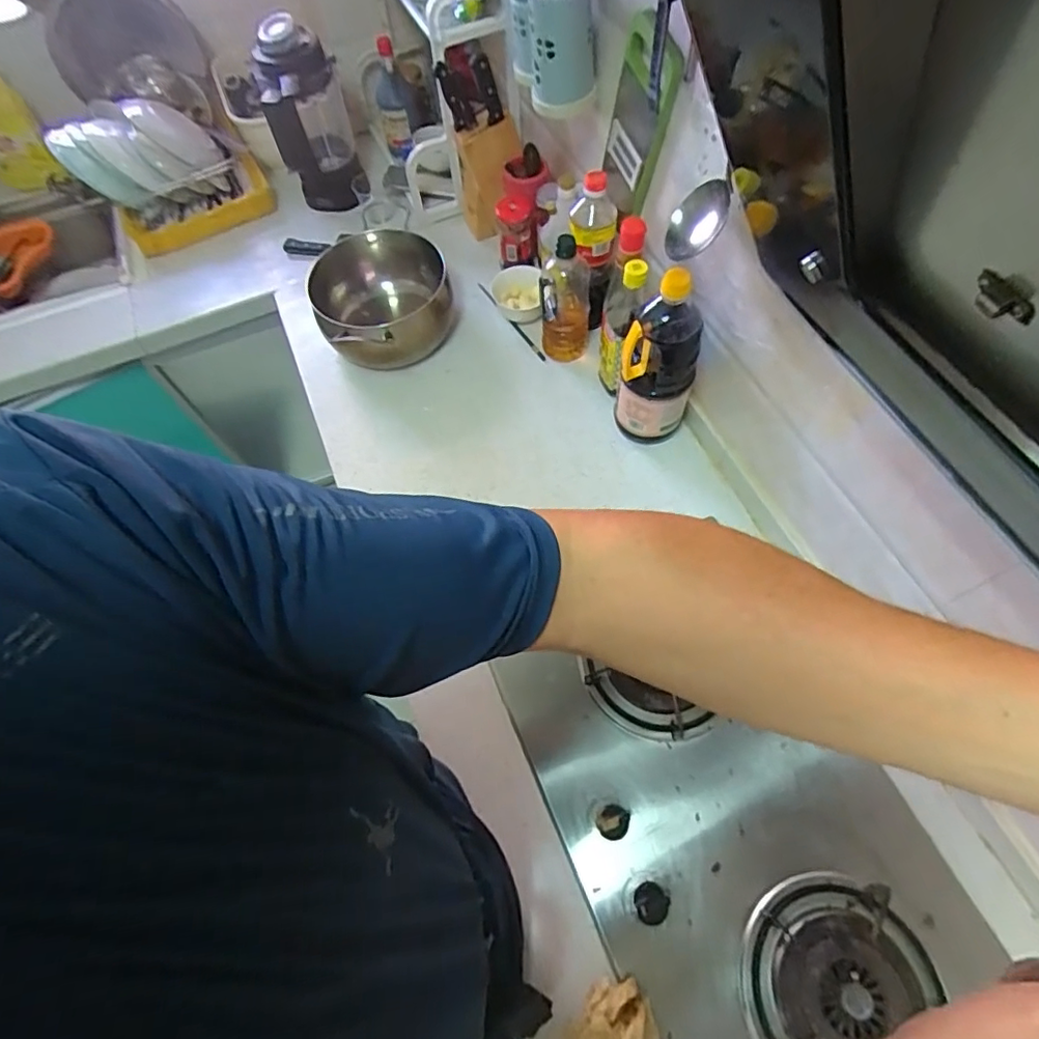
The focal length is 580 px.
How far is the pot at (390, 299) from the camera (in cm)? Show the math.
Edges: (308, 298), (454, 298)
True span ≈ 27.3 cm
Span in the image = 454 - 308 = 146 px
Distance from the camera = focal length · true span / span in the image = 580 · 27.3 / 146 = 108.5 cm
